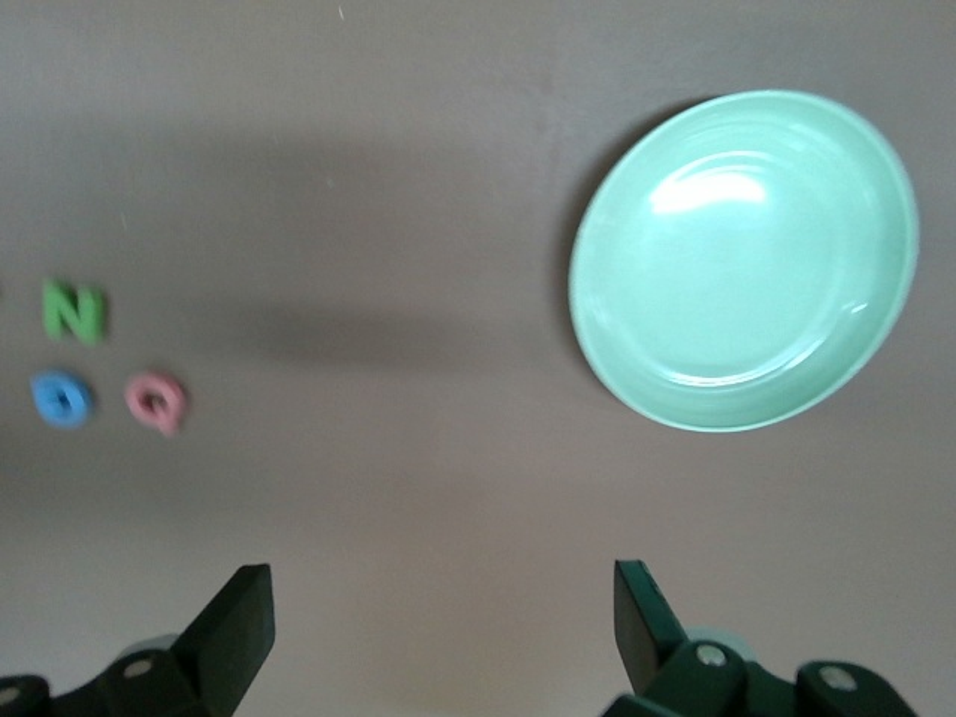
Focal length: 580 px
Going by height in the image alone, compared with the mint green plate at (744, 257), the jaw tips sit lower.
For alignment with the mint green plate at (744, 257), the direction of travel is right.
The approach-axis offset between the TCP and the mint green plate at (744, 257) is 19.2 centimetres.
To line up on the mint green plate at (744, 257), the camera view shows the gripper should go up.
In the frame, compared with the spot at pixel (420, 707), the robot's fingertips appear higher.
